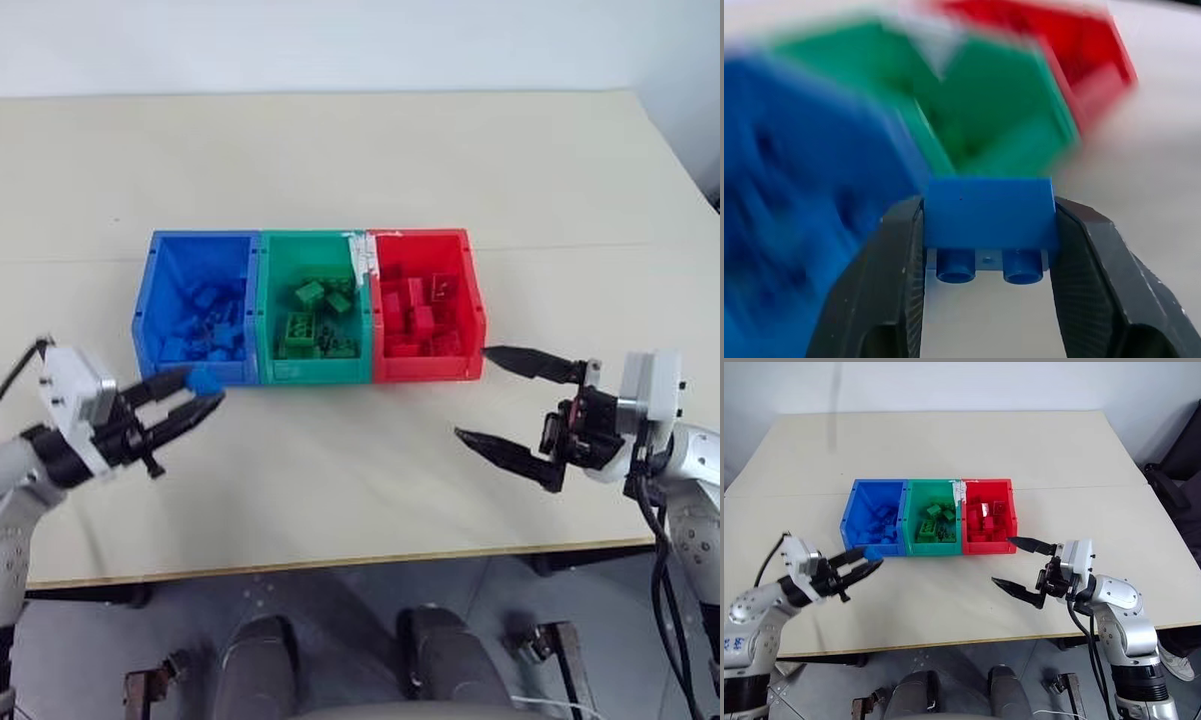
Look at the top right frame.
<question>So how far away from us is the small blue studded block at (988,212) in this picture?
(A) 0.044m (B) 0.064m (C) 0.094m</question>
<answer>C</answer>
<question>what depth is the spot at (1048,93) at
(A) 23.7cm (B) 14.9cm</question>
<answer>A</answer>
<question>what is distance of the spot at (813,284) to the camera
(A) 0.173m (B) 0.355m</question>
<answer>A</answer>
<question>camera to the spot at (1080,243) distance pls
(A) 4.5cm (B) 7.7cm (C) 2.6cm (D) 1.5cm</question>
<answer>B</answer>
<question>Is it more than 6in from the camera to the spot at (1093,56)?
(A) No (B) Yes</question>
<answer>B</answer>
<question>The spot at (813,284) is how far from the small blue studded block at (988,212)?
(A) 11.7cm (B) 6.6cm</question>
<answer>A</answer>
